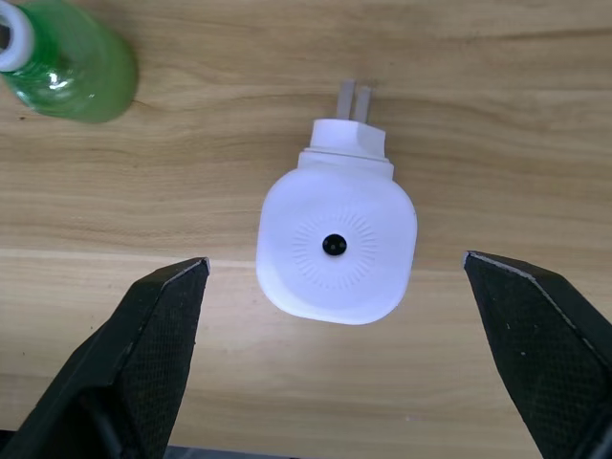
- Depth estimate for pixel column 402, row 60, please. Report lengths in millimetres. A rough figure will do. Tell me briefly.
- Maybe 166 millimeters.
- Let me know the depth of pixel column 161, row 175. Report lengths in millimetres. A rough figure will do. Tell me briefly.
- About 176 millimeters from the camera.
- Which is farther from the spot the photo was taken from, pixel column 360, row 205 or pixel column 424, row 121? Tell me briefly.
- Pixel column 424, row 121 is more distant.
- What's the distance from my viewpoint to pixel column 26, row 132 in millimetres? A rough figure will do. Tell me briefly.
- The camera is 177 millimeters from pixel column 26, row 132.
- Determine the distance from pixel column 122, row 171 to pixel column 161, row 175. Report lengths in millimetres. A rough figure will do. Tell me briefly.
- Close to 19 millimeters.
- Range to pixel column 122, row 171 in millimetres? A rough figure will do. Tell me briefly.
- Estimated at 177 millimeters.
- From where this photo was taken, how far away is pixel column 118, row 182 in millimetres? A rough figure will do. Tell me briefly.
- Close to 178 millimeters.
